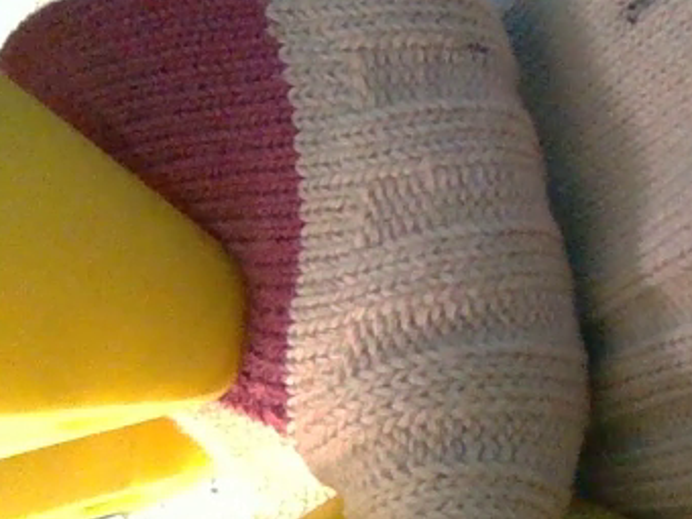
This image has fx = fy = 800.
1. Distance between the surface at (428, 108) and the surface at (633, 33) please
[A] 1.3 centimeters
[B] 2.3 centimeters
[B] 2.3 centimeters
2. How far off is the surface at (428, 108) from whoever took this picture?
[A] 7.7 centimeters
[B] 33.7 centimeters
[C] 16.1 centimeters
[A] 7.7 centimeters
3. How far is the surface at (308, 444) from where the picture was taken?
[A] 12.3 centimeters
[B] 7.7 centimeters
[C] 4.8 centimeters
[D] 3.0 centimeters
[B] 7.7 centimeters
